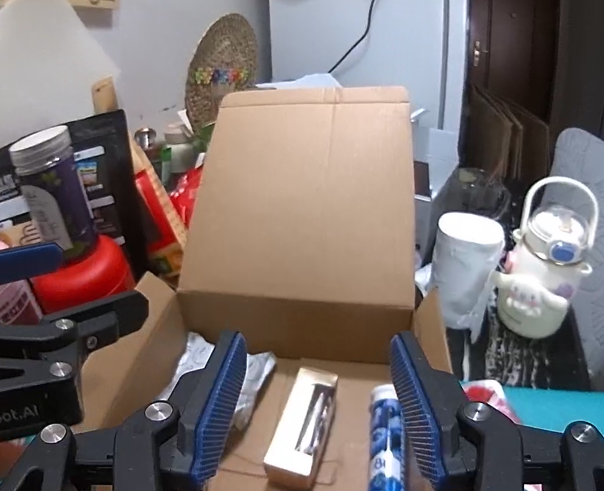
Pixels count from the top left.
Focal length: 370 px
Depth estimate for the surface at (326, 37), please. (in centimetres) 82.7 centimetres
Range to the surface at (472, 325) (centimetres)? 40.3 centimetres
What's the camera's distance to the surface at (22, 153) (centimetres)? 23.4 centimetres
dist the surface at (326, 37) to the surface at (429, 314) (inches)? 31.2 inches
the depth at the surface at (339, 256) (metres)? 0.343 metres
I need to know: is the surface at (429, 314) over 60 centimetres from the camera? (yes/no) no
